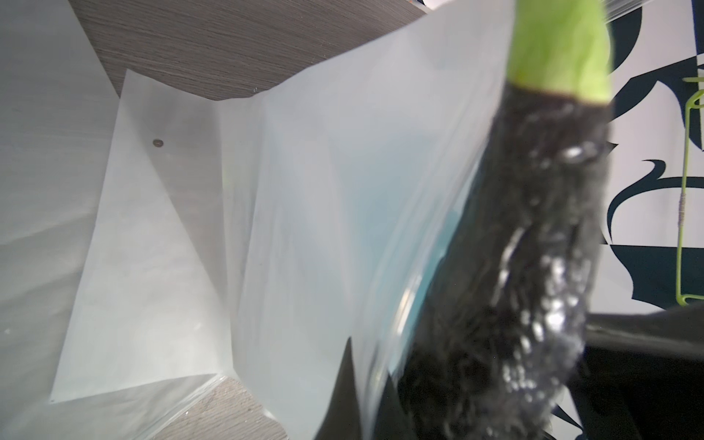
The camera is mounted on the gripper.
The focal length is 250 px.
Which sits further from the lens, the surface at (147,337) or the surface at (631,71)? the surface at (631,71)
Which sits further from the lens, the surface at (353,341) or the surface at (219,402)? the surface at (219,402)
The surface at (201,107): more than 50 centimetres from the lens or not? no
I'd like the distance from the camera to the surface at (127,34). 21.6 centimetres
how about the surface at (199,70), is it farther than 13 centimetres from the camera yes
